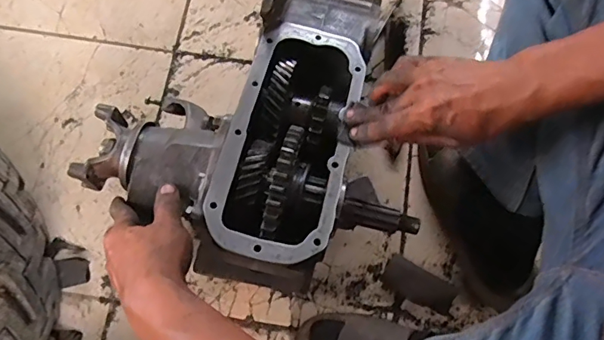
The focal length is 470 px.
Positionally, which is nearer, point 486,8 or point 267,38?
point 267,38

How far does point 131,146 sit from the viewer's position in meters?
0.482

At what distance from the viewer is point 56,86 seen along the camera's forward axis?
0.758 meters

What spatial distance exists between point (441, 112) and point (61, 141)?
23.23 inches

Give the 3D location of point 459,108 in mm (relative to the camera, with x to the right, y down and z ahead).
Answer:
(137, -53, 406)

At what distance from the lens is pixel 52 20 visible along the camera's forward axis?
0.791 meters

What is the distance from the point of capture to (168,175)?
0.476m

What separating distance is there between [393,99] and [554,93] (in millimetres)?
139

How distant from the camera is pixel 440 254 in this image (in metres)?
0.693

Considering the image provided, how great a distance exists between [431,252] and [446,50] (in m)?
0.355

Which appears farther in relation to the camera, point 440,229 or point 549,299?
point 440,229

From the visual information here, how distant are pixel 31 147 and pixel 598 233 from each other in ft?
2.481

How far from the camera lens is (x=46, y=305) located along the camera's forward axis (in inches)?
22.72

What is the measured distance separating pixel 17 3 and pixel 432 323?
0.853 meters

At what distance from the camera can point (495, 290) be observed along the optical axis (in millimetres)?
652

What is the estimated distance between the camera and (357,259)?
0.695 meters

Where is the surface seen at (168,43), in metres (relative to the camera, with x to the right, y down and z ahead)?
(-0.223, -0.211, 0.781)

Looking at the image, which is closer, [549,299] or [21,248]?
[549,299]

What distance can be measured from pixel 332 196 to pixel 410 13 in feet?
1.571

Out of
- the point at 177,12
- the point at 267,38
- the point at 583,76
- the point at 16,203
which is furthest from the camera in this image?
the point at 177,12

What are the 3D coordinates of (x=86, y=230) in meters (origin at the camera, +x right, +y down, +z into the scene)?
(-0.318, 0.089, 0.688)

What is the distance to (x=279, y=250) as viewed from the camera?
43.2 cm

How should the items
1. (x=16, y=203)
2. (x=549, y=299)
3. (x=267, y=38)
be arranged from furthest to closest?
(x=16, y=203) → (x=267, y=38) → (x=549, y=299)
